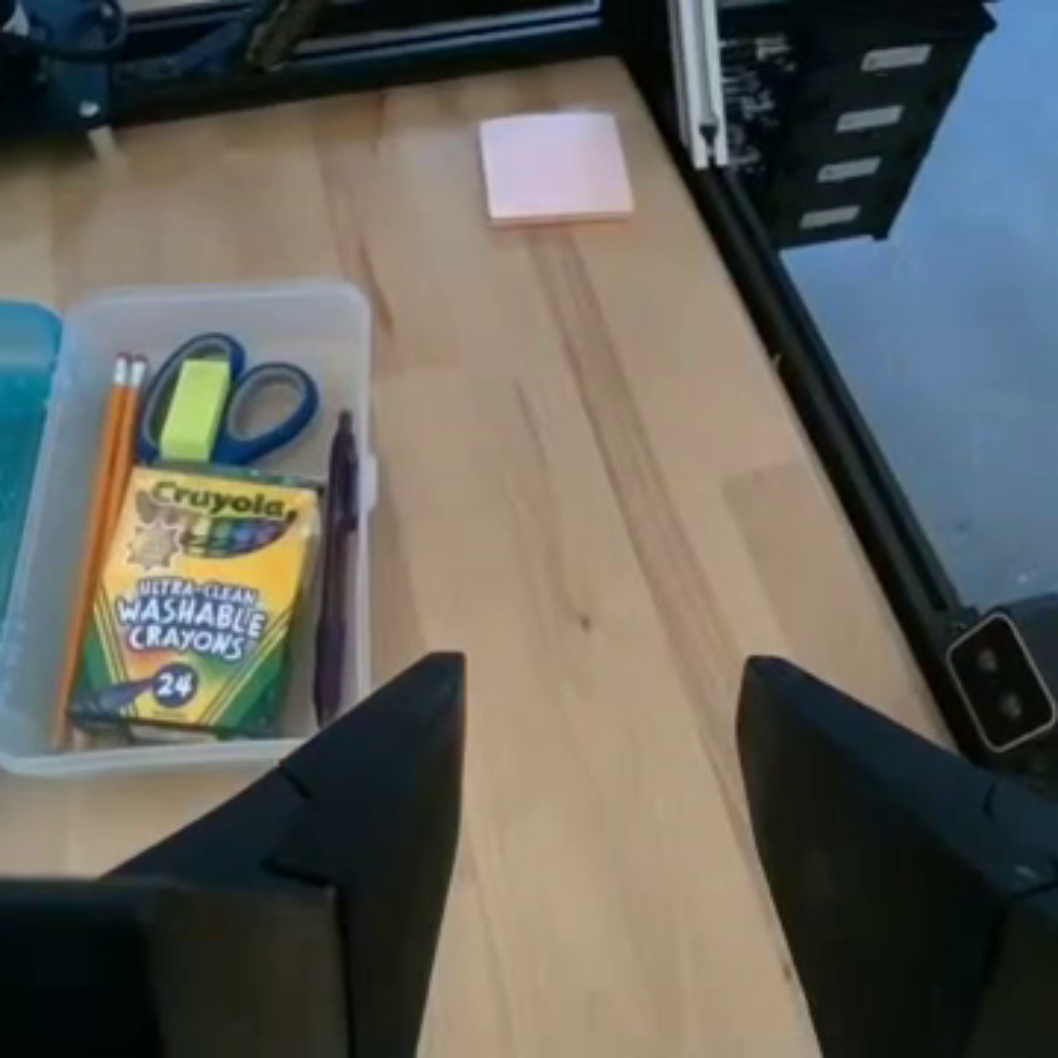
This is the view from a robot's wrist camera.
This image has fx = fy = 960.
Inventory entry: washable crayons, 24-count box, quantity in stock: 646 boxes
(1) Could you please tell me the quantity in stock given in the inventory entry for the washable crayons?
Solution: The inventory entry gives a quantity in stock of 646 boxes.
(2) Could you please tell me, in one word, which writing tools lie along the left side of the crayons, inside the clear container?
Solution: Pencils
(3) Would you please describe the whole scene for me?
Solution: A wooden work table holds an open, clear plastic box of school supplies, including crayons, pencils, scissors and a pen, with a pad of pale pink sticky notes farther back. Two dark gripper fingers reach in from the bottom of the view. Beyond the table's dark frame, there is a black unit with pale labels standing on a blue-grey floor.
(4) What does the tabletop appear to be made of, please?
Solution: The tabletop appears to be made of wood.
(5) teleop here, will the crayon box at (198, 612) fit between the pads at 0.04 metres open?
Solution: no
